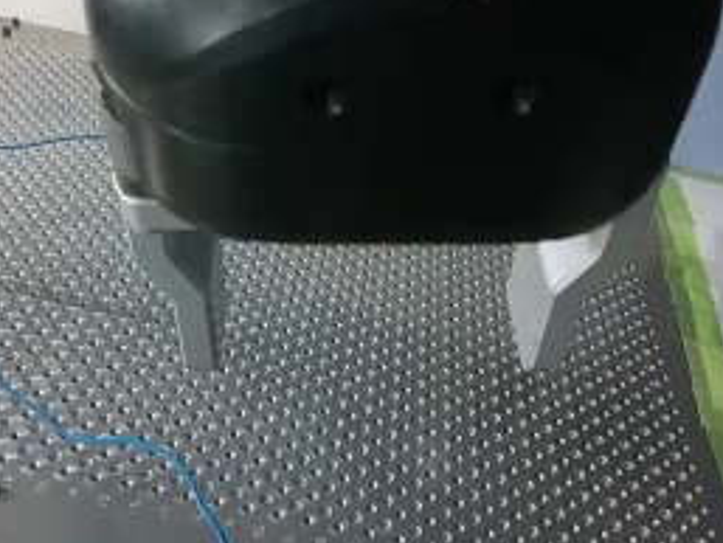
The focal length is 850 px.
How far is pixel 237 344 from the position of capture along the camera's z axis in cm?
66.3

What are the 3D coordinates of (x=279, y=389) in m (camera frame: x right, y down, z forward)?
(-0.061, 0.089, 0.634)

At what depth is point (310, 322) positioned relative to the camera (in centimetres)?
70.5

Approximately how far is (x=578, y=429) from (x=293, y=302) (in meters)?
0.249

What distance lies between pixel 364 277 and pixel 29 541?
0.376m

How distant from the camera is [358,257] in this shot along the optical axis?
0.791 metres

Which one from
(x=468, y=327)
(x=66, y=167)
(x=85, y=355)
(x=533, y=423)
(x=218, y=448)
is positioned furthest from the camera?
(x=66, y=167)

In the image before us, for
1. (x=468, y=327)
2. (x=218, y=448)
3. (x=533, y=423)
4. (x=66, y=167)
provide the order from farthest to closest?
(x=66, y=167) > (x=468, y=327) > (x=533, y=423) > (x=218, y=448)

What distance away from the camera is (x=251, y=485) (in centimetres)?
55.9

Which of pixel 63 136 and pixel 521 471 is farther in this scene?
pixel 63 136

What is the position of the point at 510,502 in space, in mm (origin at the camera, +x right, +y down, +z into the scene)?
(103, 160, 596)

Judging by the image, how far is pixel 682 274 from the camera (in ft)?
2.898

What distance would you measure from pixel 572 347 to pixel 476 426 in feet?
0.486

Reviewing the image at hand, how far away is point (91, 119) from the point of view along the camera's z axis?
2.914ft

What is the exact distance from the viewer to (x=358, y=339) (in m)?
0.700

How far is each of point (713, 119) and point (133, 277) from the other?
2.728 feet

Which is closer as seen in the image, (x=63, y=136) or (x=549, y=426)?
(x=549, y=426)

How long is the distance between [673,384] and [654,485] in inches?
5.02

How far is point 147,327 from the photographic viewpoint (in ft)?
2.156

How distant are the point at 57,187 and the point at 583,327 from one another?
0.496 metres

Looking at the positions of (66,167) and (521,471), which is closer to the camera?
(521,471)

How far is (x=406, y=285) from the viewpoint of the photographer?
0.772 m

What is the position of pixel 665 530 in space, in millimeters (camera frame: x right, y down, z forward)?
(212, 181, 607)
